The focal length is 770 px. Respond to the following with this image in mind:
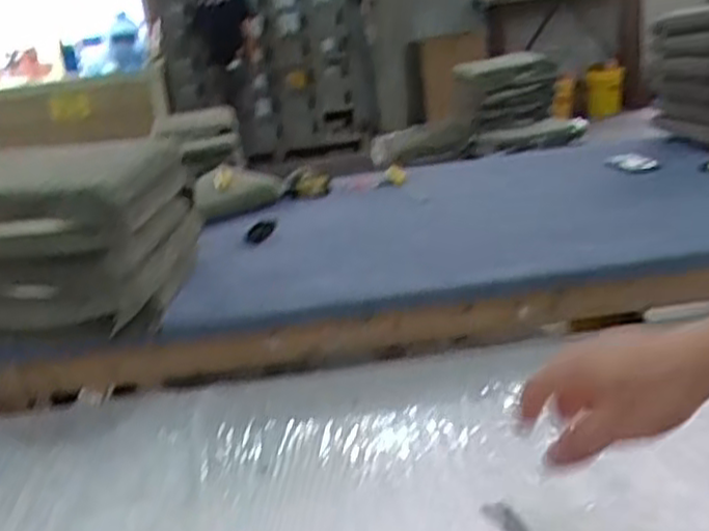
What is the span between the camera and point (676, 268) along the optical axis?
1.529 meters

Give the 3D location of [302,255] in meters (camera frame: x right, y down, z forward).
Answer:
(-0.116, -0.022, 1.711)

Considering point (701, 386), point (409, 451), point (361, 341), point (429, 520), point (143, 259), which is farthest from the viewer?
point (361, 341)

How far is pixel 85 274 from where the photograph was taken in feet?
4.246

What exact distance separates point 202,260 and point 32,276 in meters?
0.452

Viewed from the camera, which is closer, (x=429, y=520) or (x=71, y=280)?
(x=429, y=520)

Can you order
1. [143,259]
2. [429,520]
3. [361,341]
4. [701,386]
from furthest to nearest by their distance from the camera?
1. [361,341]
2. [143,259]
3. [429,520]
4. [701,386]

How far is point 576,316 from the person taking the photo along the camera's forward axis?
1.621 m

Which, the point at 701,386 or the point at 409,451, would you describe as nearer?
the point at 701,386

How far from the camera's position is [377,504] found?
1.104 m

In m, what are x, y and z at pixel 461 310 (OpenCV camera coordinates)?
(0.215, 0.091, 1.563)

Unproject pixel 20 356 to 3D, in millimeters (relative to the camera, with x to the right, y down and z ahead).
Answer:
(-640, 174, 1436)

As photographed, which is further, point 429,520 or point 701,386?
point 429,520

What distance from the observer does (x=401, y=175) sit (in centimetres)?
230.2

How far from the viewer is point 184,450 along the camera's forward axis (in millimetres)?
1262

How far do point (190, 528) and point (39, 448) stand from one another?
416mm

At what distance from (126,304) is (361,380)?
1.593 feet

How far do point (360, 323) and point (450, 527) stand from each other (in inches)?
21.44

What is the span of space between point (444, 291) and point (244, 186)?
99.5 centimetres

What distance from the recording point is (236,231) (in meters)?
1.955

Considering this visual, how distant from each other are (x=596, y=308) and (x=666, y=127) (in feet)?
2.994

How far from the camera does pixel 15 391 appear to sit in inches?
59.43

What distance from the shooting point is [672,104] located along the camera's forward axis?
2263 millimetres
